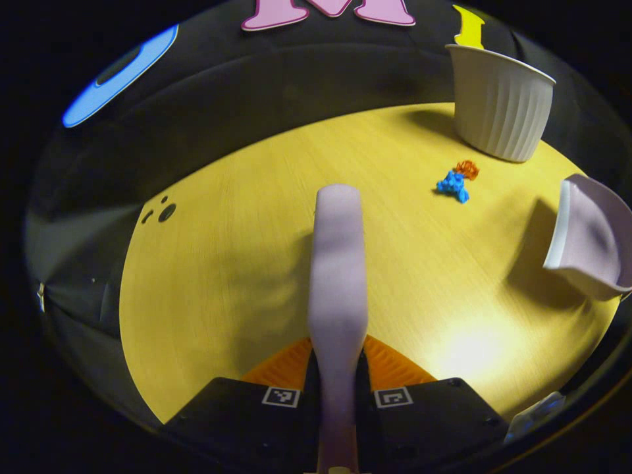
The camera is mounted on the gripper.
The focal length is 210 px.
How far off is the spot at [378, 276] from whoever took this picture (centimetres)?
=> 19.6
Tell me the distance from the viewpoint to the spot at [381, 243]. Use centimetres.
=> 21.6
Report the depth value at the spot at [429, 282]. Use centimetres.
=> 17.8
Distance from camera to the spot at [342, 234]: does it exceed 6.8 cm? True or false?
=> True
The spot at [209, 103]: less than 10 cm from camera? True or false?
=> False
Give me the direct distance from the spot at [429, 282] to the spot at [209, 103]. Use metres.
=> 0.483
